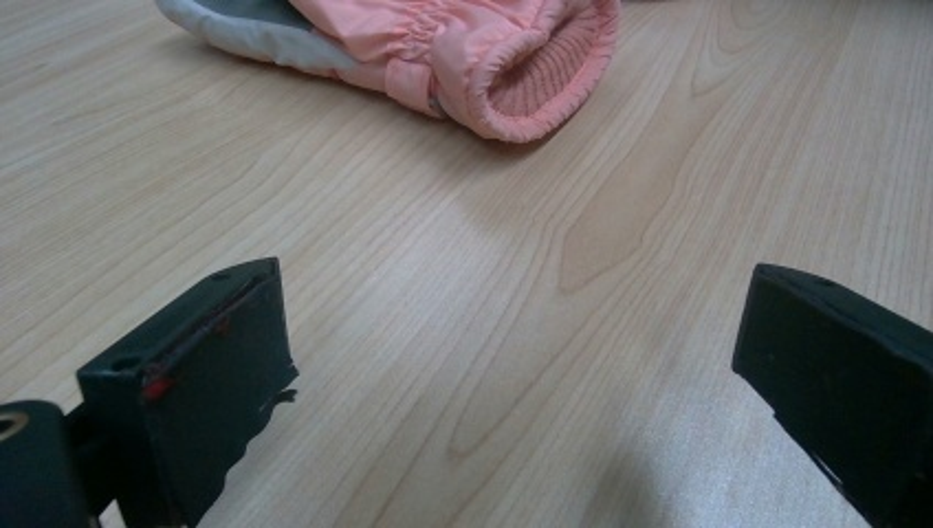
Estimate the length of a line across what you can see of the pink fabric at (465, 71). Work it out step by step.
Physical size ≈ 11.4 cm
Edge pixels: (333, 71), (601, 71)
Size in the image = 601 − 333 = 268 px
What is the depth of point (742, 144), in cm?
19.0
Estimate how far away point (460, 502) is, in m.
0.11
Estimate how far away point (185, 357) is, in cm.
6.4
